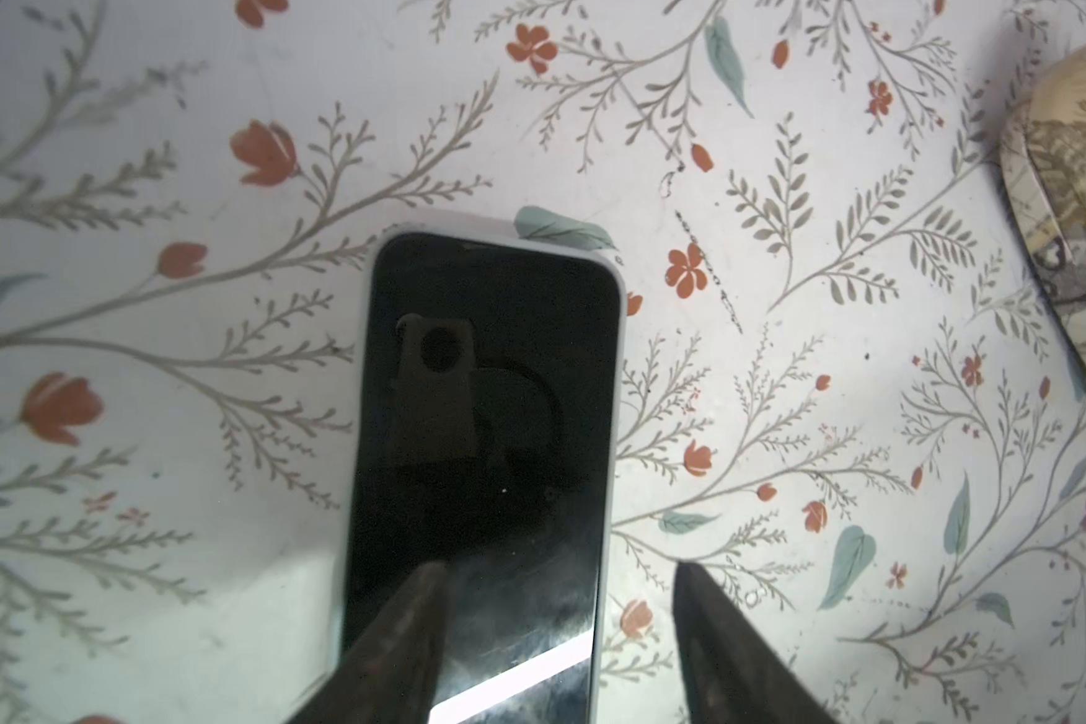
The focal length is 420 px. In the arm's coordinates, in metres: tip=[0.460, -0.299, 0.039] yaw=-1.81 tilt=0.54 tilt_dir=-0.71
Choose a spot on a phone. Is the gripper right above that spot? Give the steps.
Phone: pixel (485, 459)
Going straight down, the gripper lands at: (546, 542)
Error right in the image ≈ -0.017 m
Error up in the image ≈ 0.023 m
Image right, in the arm's axes = (cos(yaw), sin(yaw)) = (cos(-1.81), sin(-1.81)) = (-0.237, -0.972)
Image up, in the arm's axes = (-sin(yaw), cos(yaw)) = (0.972, -0.237)
Move = error right × image right + error up × image up = -0.017 × (-0.237, -0.972) + 0.023 × (0.972, -0.237) = (0.026, 0.011) m
Goal = tip + move = (0.460, -0.299) + (0.026, 0.011) = (0.486, -0.288) m
Length of the move = √(0.026² + 0.011²) = 0.028 m
Lined up (within 0.02 m)? 0.028 ≥ 0.02, so no
